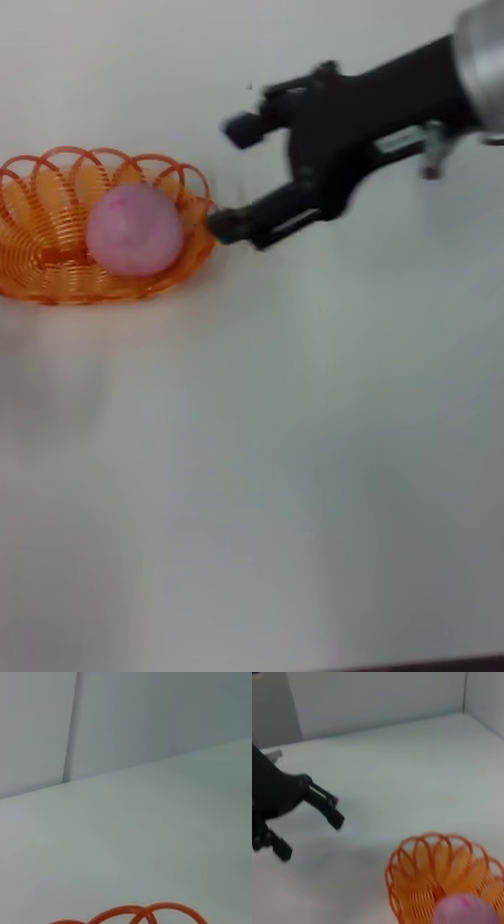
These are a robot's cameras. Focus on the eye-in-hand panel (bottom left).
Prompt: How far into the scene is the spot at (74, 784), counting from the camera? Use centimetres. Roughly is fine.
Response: 66 centimeters

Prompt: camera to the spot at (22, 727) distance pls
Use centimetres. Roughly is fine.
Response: 59 centimeters

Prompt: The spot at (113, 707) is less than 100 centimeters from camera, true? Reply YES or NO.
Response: YES

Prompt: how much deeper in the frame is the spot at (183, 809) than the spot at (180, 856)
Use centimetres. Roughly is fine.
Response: 9 centimeters

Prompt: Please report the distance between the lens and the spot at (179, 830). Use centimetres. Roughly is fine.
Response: 59 centimeters

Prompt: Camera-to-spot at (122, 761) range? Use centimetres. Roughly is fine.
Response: 71 centimeters

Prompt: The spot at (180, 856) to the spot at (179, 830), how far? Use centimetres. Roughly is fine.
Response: 5 centimeters

